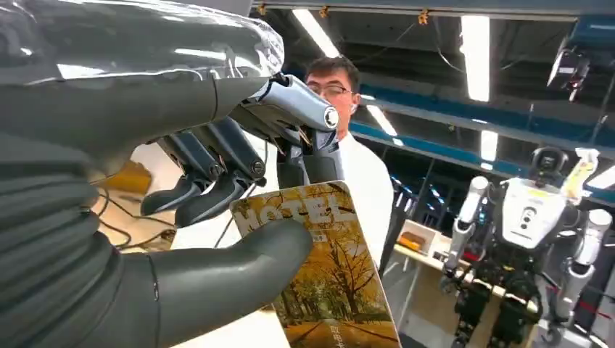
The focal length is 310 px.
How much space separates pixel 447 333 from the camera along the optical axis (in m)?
2.53

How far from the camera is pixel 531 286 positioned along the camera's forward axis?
1654mm

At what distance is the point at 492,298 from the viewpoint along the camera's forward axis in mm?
1808

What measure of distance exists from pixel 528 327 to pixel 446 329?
0.98m

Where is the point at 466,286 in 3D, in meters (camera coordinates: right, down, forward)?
(0.909, 0.652, 1.812)

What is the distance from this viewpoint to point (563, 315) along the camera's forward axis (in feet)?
5.00

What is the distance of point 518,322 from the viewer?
1.66 meters

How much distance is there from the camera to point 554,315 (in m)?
1.56

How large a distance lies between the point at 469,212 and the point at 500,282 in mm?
413

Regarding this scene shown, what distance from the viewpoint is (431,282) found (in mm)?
2508

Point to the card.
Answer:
(319, 272)

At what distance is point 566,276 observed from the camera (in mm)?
1522

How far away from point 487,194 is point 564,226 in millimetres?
383

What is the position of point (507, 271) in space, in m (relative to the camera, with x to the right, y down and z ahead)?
(1.085, 0.532, 1.709)
